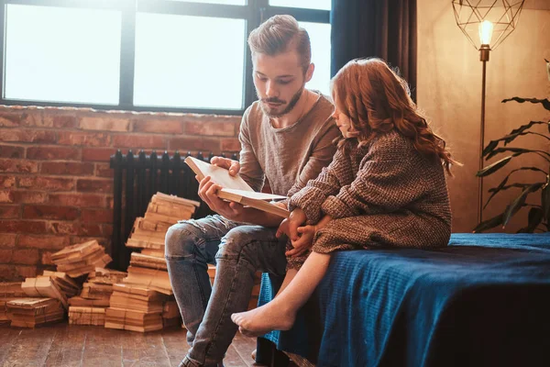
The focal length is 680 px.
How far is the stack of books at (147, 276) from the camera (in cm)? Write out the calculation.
Endpoints: (124, 278), (172, 293)
Physical span ≈ 22.9 cm
Span in pixels = √((172 - 124)² + (293 - 278)²) = 50 px
Depth = focal length · physical span / span in pixels = 680 · 22.9 / 50 = 311.4 cm
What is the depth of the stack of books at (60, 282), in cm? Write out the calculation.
Endpoints: (43, 270), (79, 294)
Physical span ≈ 19.9 cm
Span in pixels = √((79 - 43)² + (294 - 270)²) = 43 px
Depth = focal length · physical span / span in pixels = 680 · 19.9 / 43 = 314.7 cm
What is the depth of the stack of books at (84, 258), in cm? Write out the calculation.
Endpoints: (56, 269), (104, 249)
Physical span ≈ 25.0 cm
Span in pixels = √((104 - 56)² + (269 - 249)²) = 52 px
Depth = focal length · physical span / span in pixels = 680 · 25.0 / 52 = 326.9 cm
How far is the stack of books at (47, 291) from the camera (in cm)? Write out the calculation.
Endpoints: (21, 284), (67, 298)
Physical span ≈ 22.1 cm
Span in pixels = √((67 - 21)² + (298 - 284)²) = 48 px
Depth = focal length · physical span / span in pixels = 680 · 22.1 / 48 = 313.1 cm
